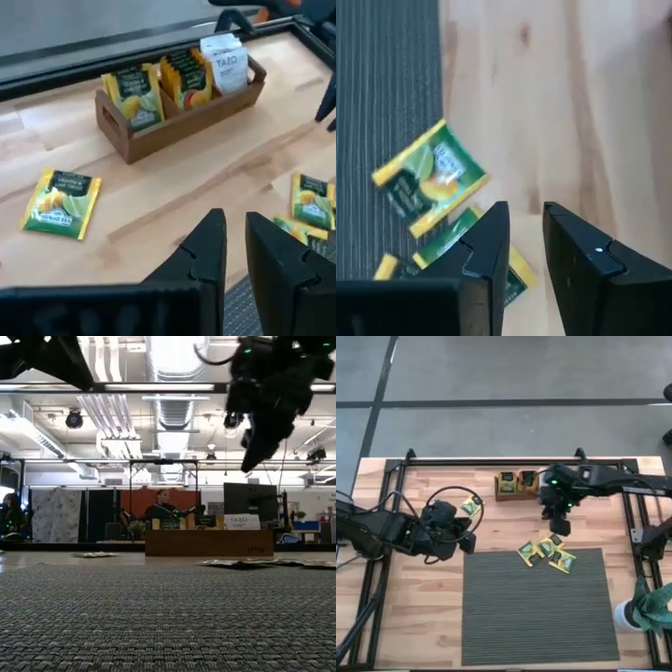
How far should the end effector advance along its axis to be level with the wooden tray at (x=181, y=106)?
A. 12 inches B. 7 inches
A
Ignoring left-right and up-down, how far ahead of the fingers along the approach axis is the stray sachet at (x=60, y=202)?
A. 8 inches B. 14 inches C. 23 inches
A
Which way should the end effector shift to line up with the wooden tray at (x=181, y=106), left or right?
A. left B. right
A
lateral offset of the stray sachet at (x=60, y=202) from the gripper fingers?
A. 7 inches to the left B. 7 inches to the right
A
